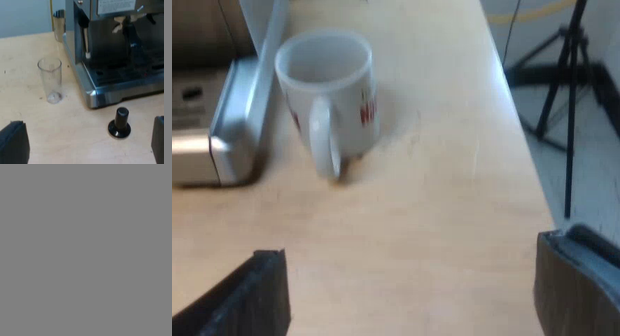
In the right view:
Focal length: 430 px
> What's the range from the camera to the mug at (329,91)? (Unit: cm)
Maybe 35.0 cm.
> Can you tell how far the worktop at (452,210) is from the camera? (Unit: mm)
Its depth is about 381 mm.
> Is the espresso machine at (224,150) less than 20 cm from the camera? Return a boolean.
false
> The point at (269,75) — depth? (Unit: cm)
Roughly 45.7 cm from the viewpoint.
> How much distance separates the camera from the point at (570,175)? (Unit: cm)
132.9 cm or so.
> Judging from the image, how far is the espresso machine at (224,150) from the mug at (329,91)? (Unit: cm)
Best guess: 10.5 cm.
